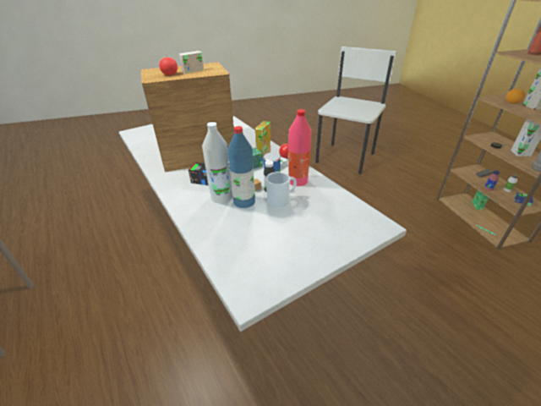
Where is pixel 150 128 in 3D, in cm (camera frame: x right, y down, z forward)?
(-71.3, -43.8, 182.2)

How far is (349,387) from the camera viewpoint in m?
1.226

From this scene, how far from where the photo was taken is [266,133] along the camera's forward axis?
4.801 ft

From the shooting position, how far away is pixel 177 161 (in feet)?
4.610

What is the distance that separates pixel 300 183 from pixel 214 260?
51.5 centimetres

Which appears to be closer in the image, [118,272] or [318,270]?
[318,270]

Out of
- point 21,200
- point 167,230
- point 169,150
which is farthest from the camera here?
point 21,200

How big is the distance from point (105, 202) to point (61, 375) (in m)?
1.257

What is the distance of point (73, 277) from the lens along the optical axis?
5.582ft

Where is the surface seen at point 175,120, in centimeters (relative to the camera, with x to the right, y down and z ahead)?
(-40.2, -34.8, 130.0)

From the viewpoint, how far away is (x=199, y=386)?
48.71 inches

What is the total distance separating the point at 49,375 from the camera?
128.1 centimetres

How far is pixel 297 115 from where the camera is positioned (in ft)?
3.797

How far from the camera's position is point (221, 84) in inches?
50.36

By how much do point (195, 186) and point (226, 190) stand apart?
0.196 metres

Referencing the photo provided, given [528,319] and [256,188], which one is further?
[528,319]

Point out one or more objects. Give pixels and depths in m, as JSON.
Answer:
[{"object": "box", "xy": [263, 137], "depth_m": 1.437}, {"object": "bottle", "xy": [242, 169], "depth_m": 1.089}]

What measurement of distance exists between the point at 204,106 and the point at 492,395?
1627 millimetres
